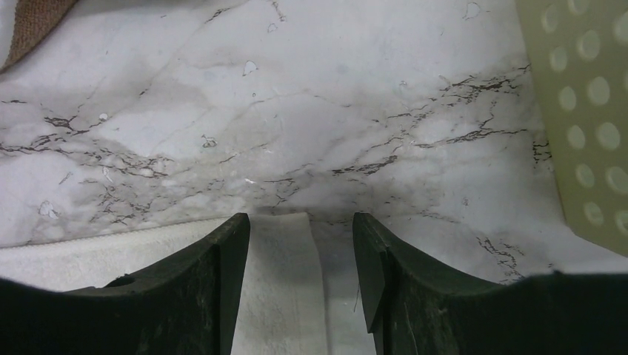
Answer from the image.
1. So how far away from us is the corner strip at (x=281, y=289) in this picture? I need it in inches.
around 6.3 inches
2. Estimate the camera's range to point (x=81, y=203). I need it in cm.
around 16.7 centimetres
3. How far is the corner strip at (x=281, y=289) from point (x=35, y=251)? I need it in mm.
around 137 millimetres
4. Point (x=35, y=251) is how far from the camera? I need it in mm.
around 172 millimetres
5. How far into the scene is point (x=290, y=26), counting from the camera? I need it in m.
around 0.148 metres
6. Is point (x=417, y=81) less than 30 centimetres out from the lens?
yes
